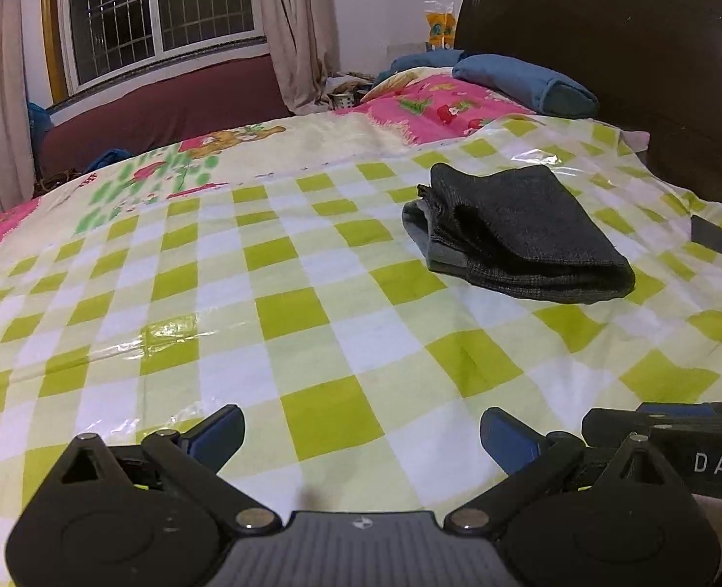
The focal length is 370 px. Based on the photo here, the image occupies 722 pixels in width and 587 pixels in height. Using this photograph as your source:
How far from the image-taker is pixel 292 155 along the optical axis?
708 millimetres

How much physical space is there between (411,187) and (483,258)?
0.276 metres

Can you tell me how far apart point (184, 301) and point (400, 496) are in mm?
269

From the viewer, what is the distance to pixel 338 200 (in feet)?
1.730

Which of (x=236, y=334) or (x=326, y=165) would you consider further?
(x=326, y=165)

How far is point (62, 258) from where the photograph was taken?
0.453 m

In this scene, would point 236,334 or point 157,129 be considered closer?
point 236,334

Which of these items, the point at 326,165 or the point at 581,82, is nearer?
the point at 326,165

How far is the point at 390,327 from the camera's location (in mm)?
284

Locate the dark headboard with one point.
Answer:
(628,57)

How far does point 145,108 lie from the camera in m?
1.640

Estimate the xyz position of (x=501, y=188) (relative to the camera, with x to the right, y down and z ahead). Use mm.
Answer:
(165, -126, 399)

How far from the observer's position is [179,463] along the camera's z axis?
74 mm

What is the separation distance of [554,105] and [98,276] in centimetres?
89.6

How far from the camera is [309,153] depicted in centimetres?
70.8

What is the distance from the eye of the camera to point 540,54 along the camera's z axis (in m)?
0.873

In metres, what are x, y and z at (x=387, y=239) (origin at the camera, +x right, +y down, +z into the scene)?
(0.029, -0.060, 0.405)

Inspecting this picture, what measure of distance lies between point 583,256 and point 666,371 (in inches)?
5.12
